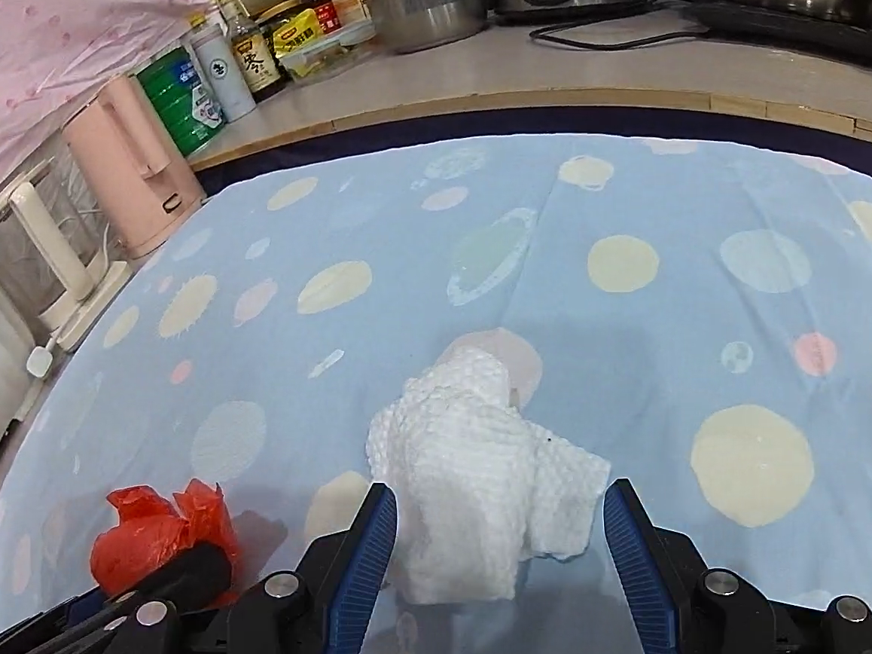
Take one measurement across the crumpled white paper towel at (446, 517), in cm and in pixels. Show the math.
Real span ≈ 6.6 cm
Edge pixels: (389, 579), (535, 424)
Apparent span = √((535 - 389)² + (579 - 424)²) = 213 px
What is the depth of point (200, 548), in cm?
12.2
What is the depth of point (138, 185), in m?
0.427
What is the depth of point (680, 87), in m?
0.281
